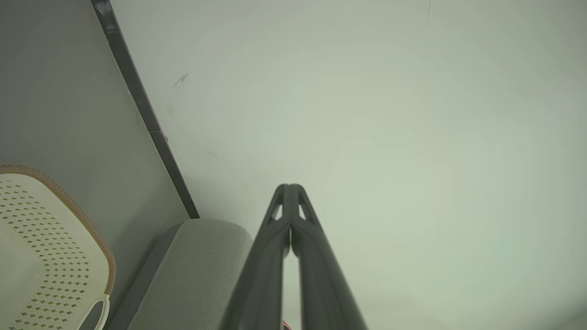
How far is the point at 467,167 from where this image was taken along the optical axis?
0.483 m

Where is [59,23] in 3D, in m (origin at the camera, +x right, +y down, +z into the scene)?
(-0.384, -0.250, 0.330)

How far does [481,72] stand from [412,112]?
13.5cm

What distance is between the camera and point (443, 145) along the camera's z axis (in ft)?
1.514

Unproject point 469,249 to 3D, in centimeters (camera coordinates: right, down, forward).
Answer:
(52.7, 22.0, 64.6)

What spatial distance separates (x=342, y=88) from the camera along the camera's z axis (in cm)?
42.9

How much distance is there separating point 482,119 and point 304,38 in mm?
384

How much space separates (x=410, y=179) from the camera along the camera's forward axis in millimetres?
512

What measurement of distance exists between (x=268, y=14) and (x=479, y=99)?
426 mm

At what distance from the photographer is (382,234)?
641mm

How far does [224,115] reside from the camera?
0.479m

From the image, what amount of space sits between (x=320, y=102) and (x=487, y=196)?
1.585 ft

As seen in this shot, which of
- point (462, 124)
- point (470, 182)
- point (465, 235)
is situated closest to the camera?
point (462, 124)

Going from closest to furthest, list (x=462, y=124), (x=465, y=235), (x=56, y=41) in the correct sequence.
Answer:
(x=56, y=41) → (x=462, y=124) → (x=465, y=235)

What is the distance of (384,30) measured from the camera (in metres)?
0.377

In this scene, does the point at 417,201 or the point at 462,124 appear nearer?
the point at 462,124

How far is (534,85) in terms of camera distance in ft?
1.333

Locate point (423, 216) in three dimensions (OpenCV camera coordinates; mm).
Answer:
(345, 108, 585)

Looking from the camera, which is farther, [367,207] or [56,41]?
[367,207]

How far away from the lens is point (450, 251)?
2.163 ft

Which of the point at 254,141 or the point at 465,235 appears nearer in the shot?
the point at 254,141

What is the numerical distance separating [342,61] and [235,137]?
27.1cm

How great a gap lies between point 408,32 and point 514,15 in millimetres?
195
